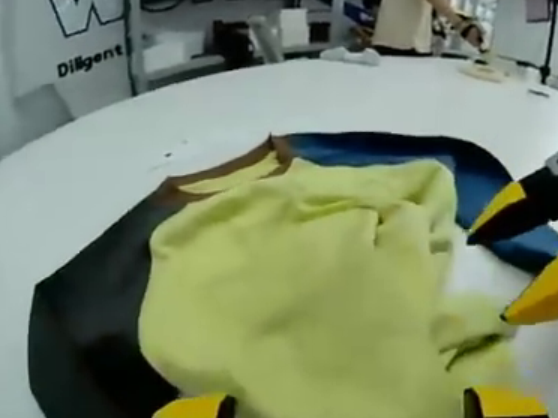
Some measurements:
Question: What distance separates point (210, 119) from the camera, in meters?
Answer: About 0.507 meters from the camera.

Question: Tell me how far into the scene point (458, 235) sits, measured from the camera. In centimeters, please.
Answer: Its depth is about 21.6 centimeters.

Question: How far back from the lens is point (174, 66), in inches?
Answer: Roughly 69.7 inches.

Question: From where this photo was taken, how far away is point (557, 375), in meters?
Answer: Maybe 0.107 meters.

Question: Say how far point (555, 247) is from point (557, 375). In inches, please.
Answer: Roughly 4.6 inches in a straight line.

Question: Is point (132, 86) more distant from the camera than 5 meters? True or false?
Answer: false

